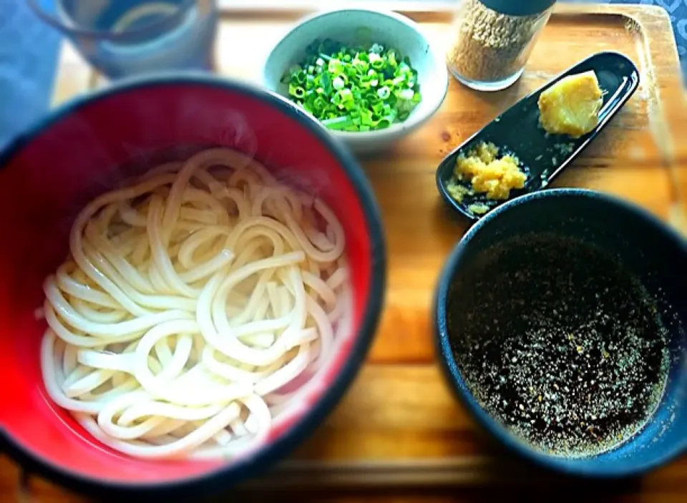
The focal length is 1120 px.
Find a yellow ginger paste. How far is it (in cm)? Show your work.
Pixel: (486, 175)
Edge pixels: (448, 184), (522, 171)
Size in pixels = √((522 − 448)² + (184 − 171)²) = 75 px
Real size ≈ 4.0 cm
Distance from the camera = focal length × real size ÷ size in pixels = 1120 × 4.0 ÷ 75 = 59.7 cm
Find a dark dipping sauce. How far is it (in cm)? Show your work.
Pixel: (559, 344)
Edge pixels: (478, 258), (641, 428)
Size in pixels = √((641 − 478)² + (428 − 258)²) = 236 px
Real size ≈ 12.0 cm
Distance from the camera = focal length × real size ÷ size in pixels = 1120 × 12.0 ÷ 236 = 56.9 cm
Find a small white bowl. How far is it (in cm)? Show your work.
Pixel: (378, 34)
Edge pixels: (285, 36), (446, 91)
Size in pixels = √((446 − 285)² + (91 − 36)²) = 170 px
Real size ≈ 9.5 cm
Distance from the camera = focal length × real size ÷ size in pixels = 1120 × 9.5 ÷ 170 = 62.6 cm
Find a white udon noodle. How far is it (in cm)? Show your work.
Pixel: (195, 309)
Edge pixels: (77, 418), (311, 197)
Size in pixels = √((311 − 77)² + (418 − 197)²) = 322 px
Real size ≈ 15.7 cm
Distance from the camera = focal length × real size ÷ size in pixels = 1120 × 15.7 ÷ 322 = 54.6 cm
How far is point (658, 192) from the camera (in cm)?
62.3
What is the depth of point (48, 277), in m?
0.55
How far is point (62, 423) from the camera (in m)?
0.52
